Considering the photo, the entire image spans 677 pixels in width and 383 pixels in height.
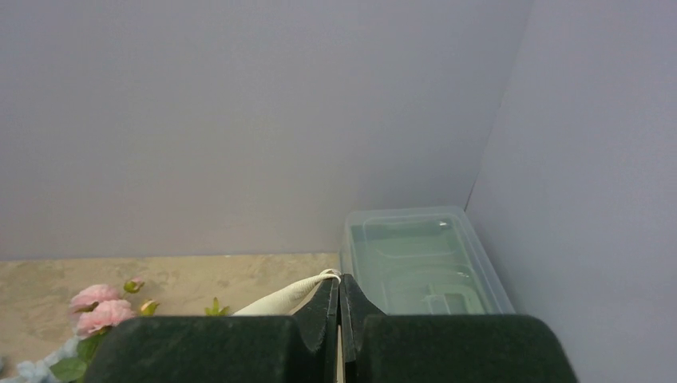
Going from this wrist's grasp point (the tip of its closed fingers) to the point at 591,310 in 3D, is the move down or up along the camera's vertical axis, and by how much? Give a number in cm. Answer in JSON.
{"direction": "down", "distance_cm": 7.7}

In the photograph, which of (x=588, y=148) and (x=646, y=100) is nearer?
(x=646, y=100)

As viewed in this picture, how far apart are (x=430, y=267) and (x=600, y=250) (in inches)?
7.72

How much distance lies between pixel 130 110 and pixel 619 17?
0.61 m

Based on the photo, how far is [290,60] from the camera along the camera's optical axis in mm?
478

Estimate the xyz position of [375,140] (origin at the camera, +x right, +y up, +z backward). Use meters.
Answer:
(0.051, 0.091, -0.567)

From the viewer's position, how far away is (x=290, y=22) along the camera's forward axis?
1.469 ft

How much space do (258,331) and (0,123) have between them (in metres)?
0.71

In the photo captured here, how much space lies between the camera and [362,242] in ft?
1.65

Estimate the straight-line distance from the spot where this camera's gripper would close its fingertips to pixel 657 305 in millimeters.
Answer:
282

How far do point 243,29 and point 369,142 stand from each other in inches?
9.75

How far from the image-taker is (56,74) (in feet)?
1.56

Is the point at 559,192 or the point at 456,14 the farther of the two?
the point at 456,14

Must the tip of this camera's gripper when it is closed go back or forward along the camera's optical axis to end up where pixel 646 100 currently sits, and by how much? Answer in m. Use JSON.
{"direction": "forward", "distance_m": 0.135}

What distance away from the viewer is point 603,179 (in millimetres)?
321

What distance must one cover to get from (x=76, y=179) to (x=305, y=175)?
1.294ft

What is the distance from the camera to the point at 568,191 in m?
0.37

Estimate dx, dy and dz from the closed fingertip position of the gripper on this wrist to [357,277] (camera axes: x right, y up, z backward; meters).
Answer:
(0.019, -0.071, -0.310)

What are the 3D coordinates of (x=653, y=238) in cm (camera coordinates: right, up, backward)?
(24.6, -3.4, -27.2)

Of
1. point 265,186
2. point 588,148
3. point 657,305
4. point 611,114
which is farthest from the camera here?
point 265,186

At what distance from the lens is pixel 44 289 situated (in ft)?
2.19

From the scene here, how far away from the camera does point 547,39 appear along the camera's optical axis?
1.384 feet

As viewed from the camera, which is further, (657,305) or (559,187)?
(559,187)

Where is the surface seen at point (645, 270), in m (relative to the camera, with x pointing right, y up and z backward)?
(0.245, -0.061, -0.278)

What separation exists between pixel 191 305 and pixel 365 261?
38.0 centimetres

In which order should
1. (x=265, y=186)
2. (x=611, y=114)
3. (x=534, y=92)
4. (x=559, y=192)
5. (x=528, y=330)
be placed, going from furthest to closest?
(x=265, y=186) > (x=534, y=92) > (x=559, y=192) > (x=611, y=114) > (x=528, y=330)

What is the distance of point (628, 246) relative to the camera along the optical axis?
294 mm
